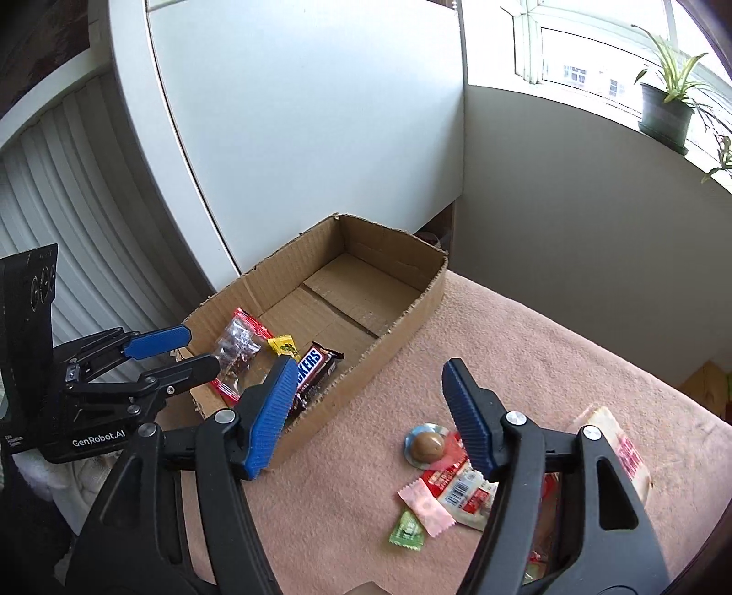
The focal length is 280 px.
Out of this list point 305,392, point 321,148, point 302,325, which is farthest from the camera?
point 321,148

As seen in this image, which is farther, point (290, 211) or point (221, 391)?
point (290, 211)

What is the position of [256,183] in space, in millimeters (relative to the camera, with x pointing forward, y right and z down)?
(304, -133, -127)

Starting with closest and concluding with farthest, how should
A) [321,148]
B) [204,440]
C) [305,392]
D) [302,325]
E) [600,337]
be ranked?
[204,440]
[305,392]
[302,325]
[321,148]
[600,337]

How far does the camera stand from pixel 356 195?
0.445 meters

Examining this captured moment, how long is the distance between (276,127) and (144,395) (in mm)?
309

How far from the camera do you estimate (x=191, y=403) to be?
246mm

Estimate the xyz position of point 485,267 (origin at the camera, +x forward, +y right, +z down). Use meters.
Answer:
(0.837, 0.372, -0.070)

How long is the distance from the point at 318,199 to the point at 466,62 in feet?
1.682

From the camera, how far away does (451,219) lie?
81.1cm

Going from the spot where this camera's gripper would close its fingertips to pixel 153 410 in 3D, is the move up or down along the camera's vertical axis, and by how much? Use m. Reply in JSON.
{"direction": "down", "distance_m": 0.026}

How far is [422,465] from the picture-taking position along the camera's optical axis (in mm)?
194

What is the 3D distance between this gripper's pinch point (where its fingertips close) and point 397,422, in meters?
0.125

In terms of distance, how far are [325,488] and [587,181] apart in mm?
722

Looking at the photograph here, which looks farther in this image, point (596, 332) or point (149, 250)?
point (596, 332)

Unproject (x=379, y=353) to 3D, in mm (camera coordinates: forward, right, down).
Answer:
(227, 10, 52)

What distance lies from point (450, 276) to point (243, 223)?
0.263 meters

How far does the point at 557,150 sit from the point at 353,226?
51.7cm

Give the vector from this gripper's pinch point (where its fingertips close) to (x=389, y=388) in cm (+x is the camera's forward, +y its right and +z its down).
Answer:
(12.0, 1.9, 5.5)

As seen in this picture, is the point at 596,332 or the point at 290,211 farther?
the point at 596,332

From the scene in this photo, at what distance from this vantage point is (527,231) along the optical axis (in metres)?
0.657

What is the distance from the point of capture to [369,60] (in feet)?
1.066

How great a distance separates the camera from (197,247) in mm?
272

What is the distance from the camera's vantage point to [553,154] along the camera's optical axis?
486 mm

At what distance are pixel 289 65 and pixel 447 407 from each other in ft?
1.339

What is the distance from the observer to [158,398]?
115 mm

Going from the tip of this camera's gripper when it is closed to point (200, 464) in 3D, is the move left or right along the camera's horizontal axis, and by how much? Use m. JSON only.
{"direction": "left", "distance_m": 0.043}
